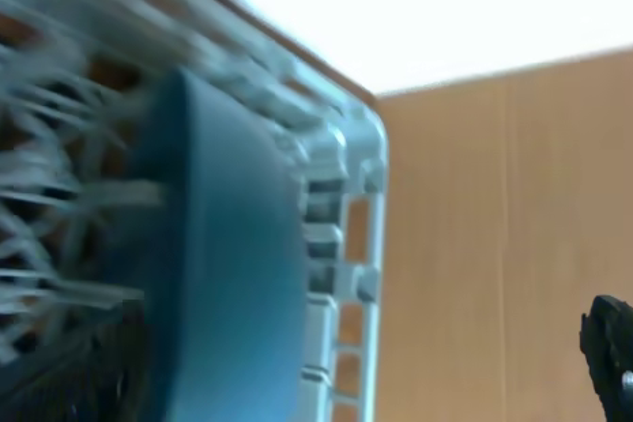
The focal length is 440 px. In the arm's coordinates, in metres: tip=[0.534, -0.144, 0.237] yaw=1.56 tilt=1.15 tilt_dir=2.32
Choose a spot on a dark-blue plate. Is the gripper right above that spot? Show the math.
Dark-blue plate: pixel (228, 245)
Where the gripper would land: (230, 327)
Offset right in the picture ≈ -0.002 m
Offset up in the picture ≈ 0.021 m
Picture right, in the arm's axes = (cos(yaw), sin(yaw)) = (cos(1.56), sin(1.56)) = (0.011, 1.000)
Picture up, in the arm's axes = (-sin(yaw), cos(yaw)) = (-1.000, 0.011)
Move = offset right × picture right + offset up × picture up = -0.002 × (0.011, 1.000) + 0.021 × (-1.000, 0.011) = (-0.021, -0.002) m
Goal = tip + move = (0.534, -0.144) + (-0.021, -0.002) = (0.513, -0.146) m
Distance to move = √((-0.021)² + (-0.002)²) = 0.021 m
Lined up (within 0.02 m)? 0.021 ≥ 0.02, so no
